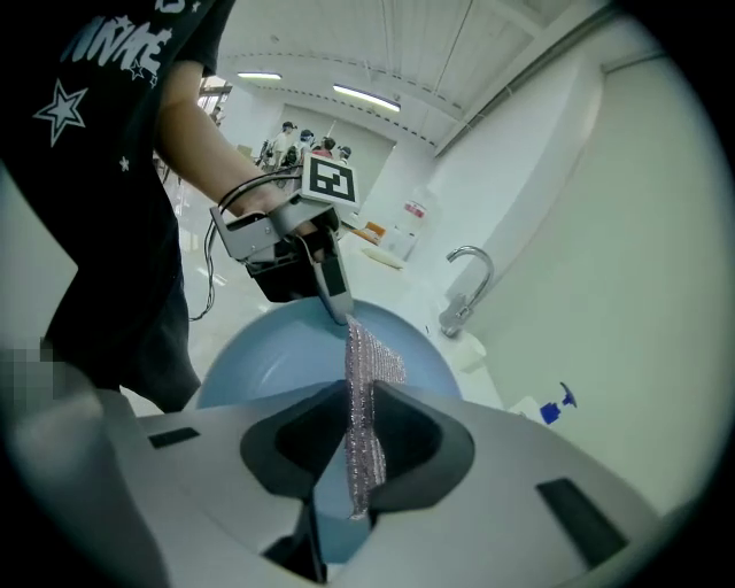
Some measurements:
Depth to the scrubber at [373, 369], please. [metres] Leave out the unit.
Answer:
0.114
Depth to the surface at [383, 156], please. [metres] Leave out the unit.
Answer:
3.354
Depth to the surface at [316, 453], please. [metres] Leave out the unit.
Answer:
0.070
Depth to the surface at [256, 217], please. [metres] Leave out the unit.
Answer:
0.151
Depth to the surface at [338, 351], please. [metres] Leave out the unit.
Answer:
0.185
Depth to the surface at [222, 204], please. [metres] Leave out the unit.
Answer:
0.149
